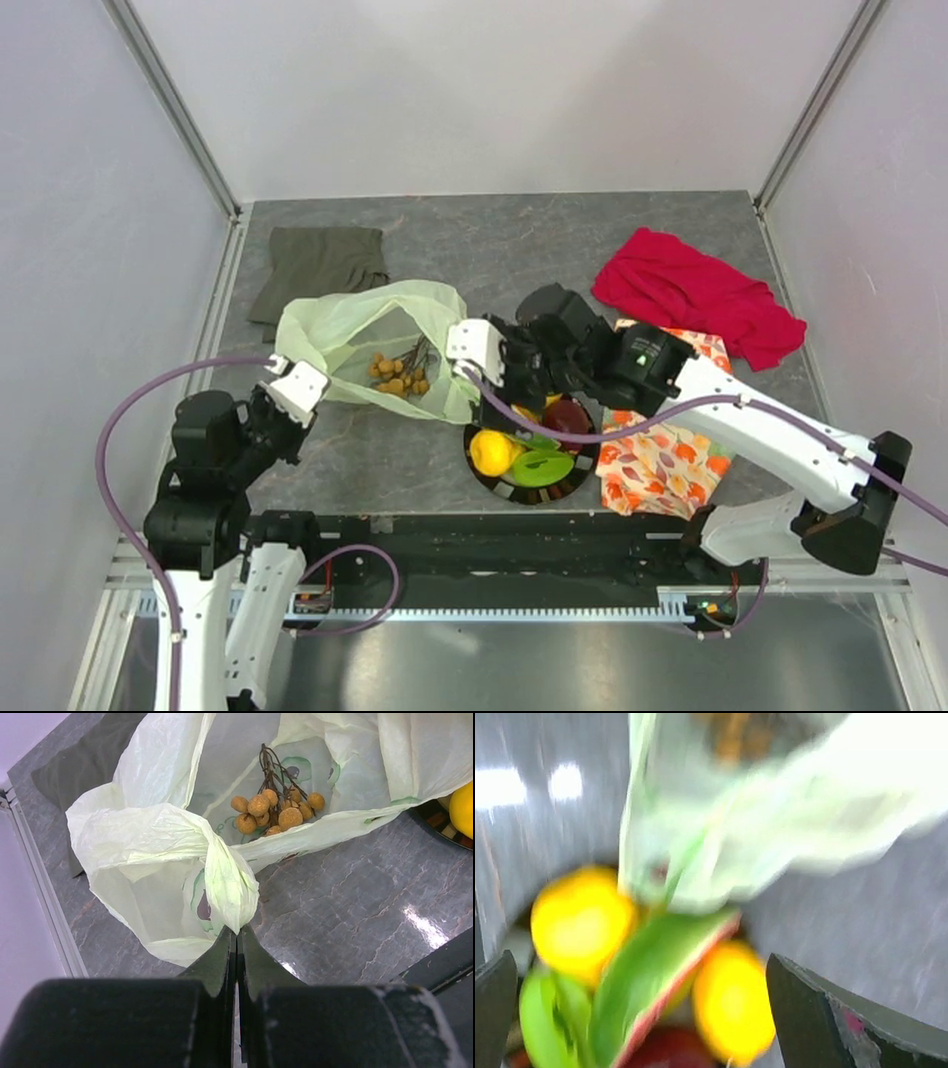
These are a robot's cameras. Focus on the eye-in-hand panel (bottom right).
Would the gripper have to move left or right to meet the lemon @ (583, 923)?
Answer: Left
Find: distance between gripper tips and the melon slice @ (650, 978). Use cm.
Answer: Approximately 12.5 cm
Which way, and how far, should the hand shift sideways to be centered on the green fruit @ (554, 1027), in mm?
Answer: 64 mm left
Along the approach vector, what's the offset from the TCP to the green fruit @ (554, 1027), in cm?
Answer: Approximately 5.7 cm
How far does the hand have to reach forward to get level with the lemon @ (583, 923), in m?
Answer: Approximately 0.102 m
